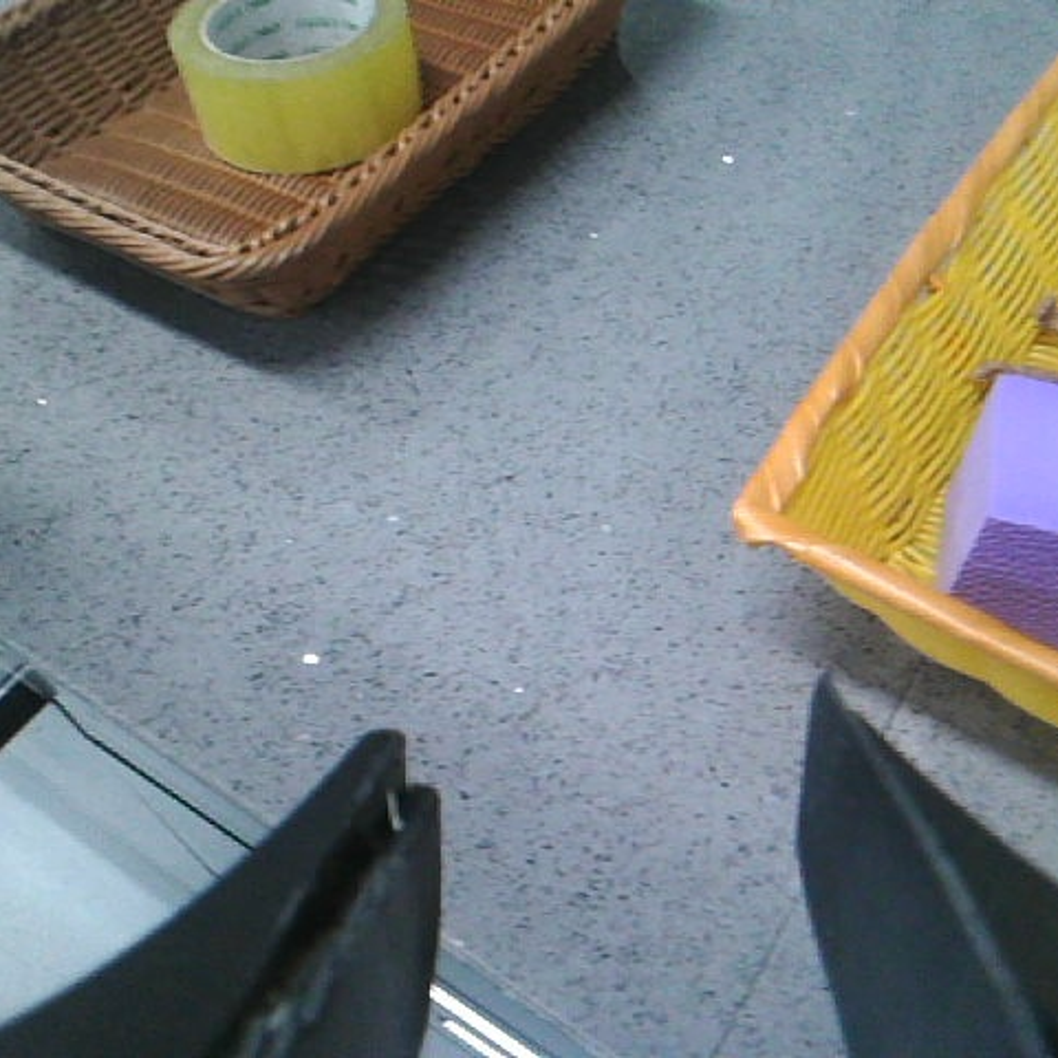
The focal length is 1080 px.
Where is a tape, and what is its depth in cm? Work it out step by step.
Position in the image: (300, 87)
Edge pixels: (186, 87), (419, 87)
Size in the image = 419 - 186 = 233 px
Real size: about 10.6 cm
Depth = focal length * real size / size in the image = 1080 * 10.6 / 233 = 49.1 cm
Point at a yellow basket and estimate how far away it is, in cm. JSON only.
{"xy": [845, 494], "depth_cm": 34.2}
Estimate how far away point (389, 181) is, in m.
0.430
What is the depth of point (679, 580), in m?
0.384
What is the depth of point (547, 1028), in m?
0.298
